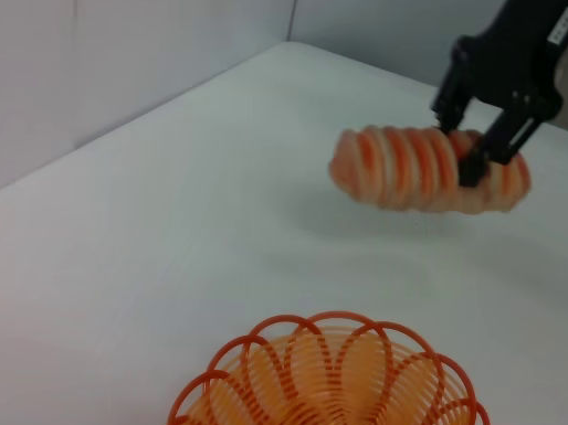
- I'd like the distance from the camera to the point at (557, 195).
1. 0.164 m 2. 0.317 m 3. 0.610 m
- 3. 0.610 m
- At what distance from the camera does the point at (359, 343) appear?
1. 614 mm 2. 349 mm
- 2. 349 mm
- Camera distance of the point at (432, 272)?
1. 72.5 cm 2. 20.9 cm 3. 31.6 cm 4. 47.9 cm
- 4. 47.9 cm
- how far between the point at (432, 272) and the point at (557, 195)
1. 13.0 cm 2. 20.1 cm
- 2. 20.1 cm
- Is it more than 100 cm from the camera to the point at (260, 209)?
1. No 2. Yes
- 1. No
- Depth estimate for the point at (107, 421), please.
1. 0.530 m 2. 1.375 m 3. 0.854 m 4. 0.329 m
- 4. 0.329 m
